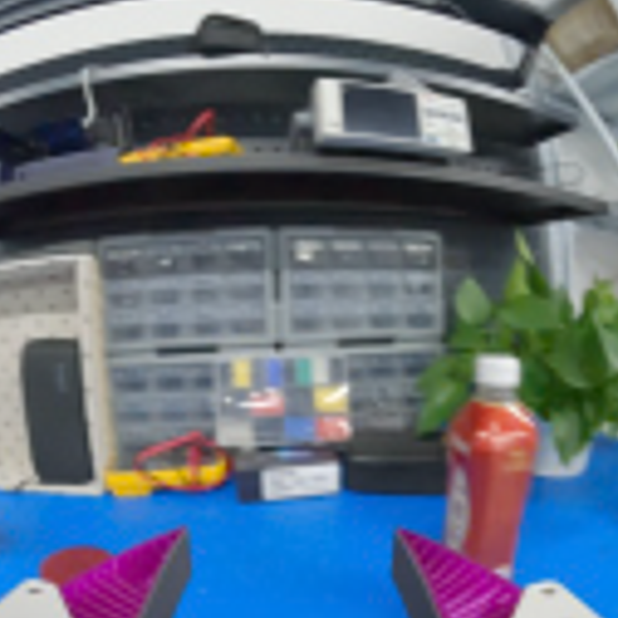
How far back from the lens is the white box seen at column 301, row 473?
Around 542 mm
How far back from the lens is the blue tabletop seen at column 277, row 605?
Around 307 mm
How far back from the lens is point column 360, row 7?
Around 868 mm
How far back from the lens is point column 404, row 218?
Around 871 mm
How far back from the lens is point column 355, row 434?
Around 610 mm
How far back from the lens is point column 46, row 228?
Around 751 mm
